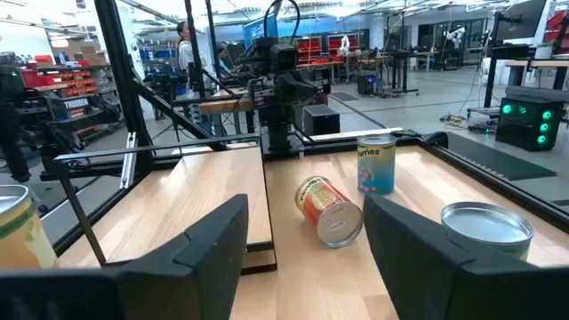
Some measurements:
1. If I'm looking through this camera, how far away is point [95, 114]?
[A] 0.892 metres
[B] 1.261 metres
A
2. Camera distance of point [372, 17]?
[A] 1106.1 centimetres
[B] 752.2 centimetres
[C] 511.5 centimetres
C
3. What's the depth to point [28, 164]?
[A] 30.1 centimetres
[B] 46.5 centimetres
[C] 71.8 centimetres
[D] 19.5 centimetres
C
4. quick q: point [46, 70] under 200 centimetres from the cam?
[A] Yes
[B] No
B
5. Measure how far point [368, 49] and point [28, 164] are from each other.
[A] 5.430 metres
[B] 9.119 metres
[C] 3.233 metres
A
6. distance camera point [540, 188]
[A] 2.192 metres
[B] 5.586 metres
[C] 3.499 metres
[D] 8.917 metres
A
